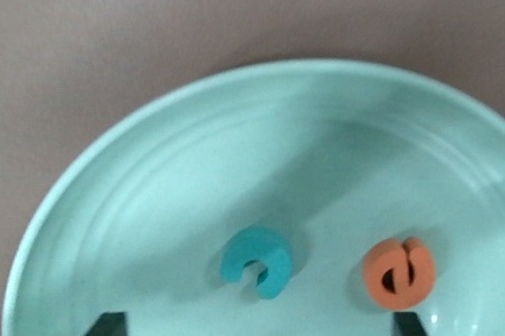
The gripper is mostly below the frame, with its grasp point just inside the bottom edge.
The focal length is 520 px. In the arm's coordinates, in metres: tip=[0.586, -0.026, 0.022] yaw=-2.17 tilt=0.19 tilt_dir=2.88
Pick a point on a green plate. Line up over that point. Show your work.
Green plate: pixel (129, 195)
Where the gripper would land: (260, 299)
Offset right in the picture: about -0.041 m
Offset up in the picture: about 0.039 m
Picture right, in the arm's axes = (cos(yaw), sin(yaw)) = (cos(-2.17), sin(-2.17)) = (-0.564, -0.826)
Picture up, in the arm's axes = (-sin(yaw), cos(yaw)) = (0.826, -0.564)
Move = offset right * picture right + offset up * picture up = -0.041 * (-0.564, -0.826) + 0.039 * (0.826, -0.564) = (0.055, 0.012) m
New position = tip + move = (0.586, -0.026) + (0.055, 0.012) = (0.641, -0.014) m
Distance to move = sqrt(0.055^2 + 0.012^2) = 0.056 m
Lined up before the move (within 0.02 m)? 0.056 >= 0.02, so no
